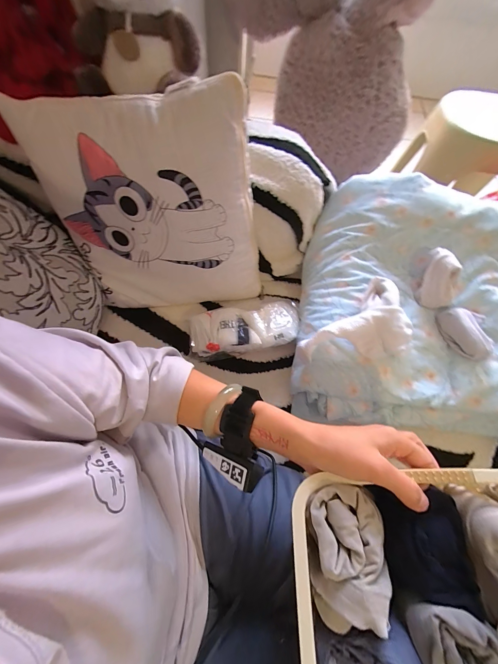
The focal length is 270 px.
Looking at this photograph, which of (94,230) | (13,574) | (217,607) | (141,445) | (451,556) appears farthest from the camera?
(94,230)

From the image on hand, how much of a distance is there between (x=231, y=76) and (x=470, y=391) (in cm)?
56.0

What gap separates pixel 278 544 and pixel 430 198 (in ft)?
1.972

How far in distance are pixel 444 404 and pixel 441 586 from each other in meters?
0.299

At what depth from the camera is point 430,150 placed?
2.892ft

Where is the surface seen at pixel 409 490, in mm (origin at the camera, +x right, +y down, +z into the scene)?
(134, 132, 233)

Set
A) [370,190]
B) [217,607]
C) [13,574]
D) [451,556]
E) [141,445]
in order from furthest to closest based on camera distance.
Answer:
1. [370,190]
2. [141,445]
3. [217,607]
4. [451,556]
5. [13,574]

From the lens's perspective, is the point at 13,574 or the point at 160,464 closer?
the point at 13,574

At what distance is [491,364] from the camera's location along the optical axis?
18.20 inches

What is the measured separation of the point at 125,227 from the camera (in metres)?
0.433

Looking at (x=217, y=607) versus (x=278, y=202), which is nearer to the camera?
(x=217, y=607)

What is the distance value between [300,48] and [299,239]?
1.395 ft

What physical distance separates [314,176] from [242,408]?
413 mm

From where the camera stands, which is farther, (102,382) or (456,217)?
(456,217)

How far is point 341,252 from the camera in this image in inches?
20.03

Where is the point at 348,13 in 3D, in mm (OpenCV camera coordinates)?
(195, -622, 531)

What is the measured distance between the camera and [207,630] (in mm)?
315

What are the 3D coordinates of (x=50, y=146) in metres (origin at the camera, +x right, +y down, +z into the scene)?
(-0.308, -0.288, 0.416)

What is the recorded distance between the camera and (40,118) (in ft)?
1.281

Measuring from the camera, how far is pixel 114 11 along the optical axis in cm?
36.7

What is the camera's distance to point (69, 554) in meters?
0.190

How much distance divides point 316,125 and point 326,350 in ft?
1.769

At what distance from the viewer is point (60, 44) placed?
1.384 ft
